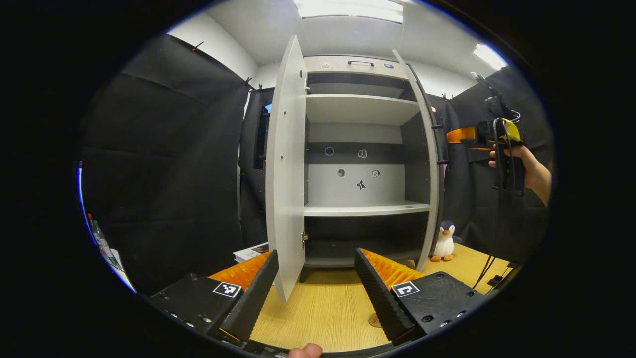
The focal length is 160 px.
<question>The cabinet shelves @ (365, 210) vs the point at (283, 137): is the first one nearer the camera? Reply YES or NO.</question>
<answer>NO</answer>
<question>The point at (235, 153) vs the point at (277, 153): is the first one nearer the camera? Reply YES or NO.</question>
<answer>NO</answer>
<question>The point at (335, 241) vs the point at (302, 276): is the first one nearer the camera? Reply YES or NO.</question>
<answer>NO</answer>
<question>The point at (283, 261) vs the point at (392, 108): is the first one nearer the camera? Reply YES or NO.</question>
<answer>YES</answer>
